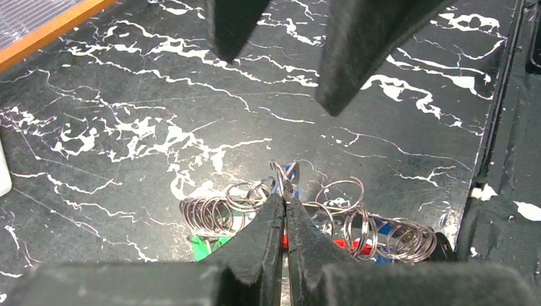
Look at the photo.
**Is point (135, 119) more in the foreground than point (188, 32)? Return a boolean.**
true

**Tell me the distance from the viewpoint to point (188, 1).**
40 centimeters

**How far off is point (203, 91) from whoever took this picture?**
33 centimeters

